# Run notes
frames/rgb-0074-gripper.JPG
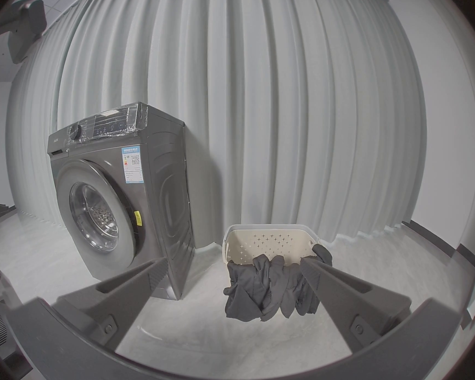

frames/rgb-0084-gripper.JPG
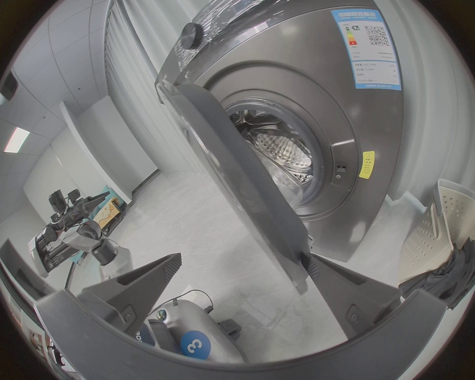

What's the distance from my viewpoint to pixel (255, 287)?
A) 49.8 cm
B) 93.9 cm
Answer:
A
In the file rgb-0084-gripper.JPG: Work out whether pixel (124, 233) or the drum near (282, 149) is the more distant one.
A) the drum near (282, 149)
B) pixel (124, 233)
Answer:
B
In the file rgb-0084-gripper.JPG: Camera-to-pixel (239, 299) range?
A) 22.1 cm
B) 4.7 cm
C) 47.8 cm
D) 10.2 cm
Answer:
C
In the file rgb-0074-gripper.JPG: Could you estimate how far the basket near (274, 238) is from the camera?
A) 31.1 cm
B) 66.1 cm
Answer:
B
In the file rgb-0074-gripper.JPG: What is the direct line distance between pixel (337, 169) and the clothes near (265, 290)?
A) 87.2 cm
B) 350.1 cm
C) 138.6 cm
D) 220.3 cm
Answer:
A
